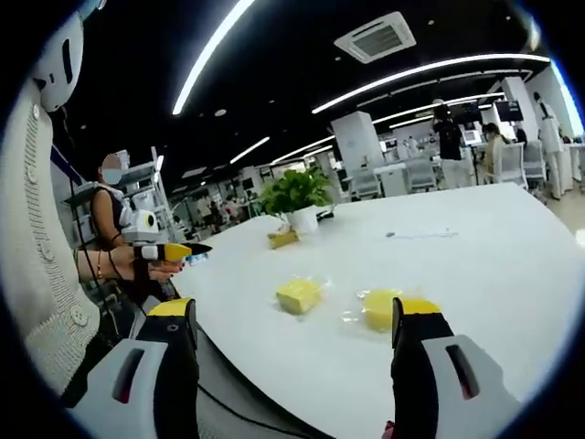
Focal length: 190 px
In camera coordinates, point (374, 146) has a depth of 5099 millimeters.
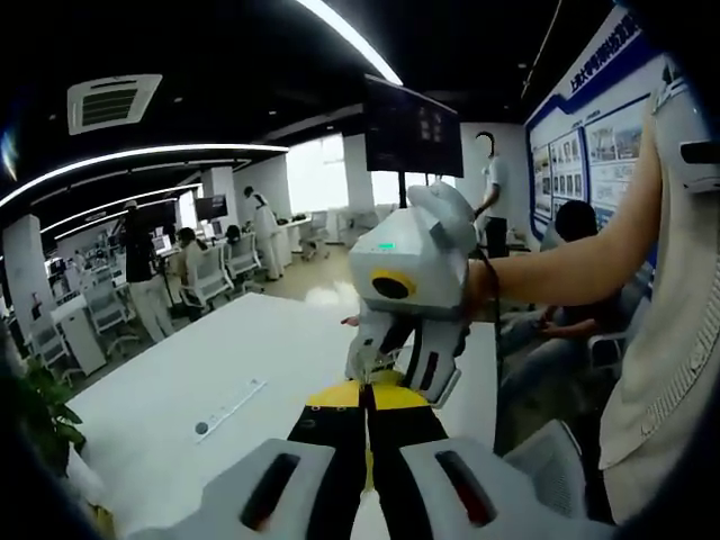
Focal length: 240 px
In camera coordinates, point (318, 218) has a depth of 4919 millimeters.
